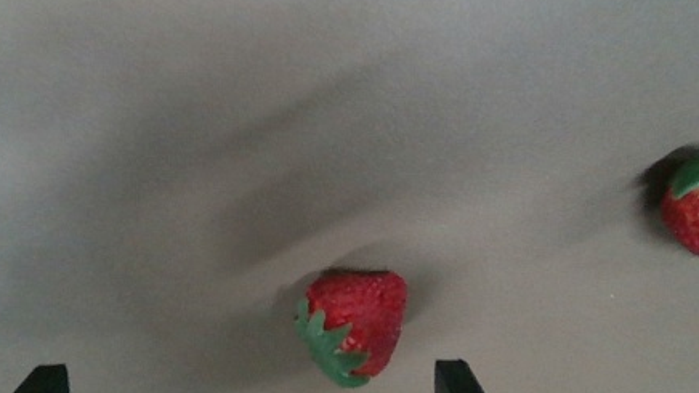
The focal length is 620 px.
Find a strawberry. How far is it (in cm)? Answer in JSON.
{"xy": [348, 310], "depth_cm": 17.6}
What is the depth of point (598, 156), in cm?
18.8
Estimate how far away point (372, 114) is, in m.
0.18
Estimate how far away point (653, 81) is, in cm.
18.2
